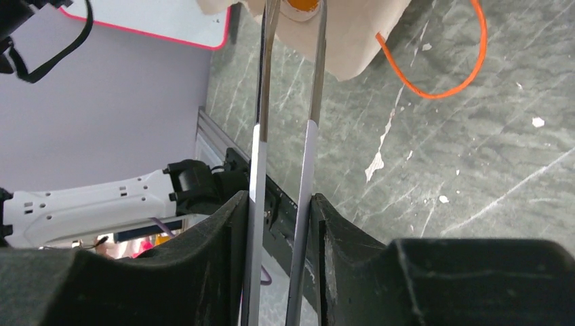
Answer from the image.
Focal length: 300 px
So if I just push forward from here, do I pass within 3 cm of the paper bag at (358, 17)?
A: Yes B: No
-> B
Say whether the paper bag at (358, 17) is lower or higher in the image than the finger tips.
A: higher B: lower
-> A
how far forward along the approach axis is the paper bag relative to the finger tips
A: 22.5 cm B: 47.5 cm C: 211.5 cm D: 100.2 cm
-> A
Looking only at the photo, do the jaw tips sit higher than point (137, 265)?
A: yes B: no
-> A
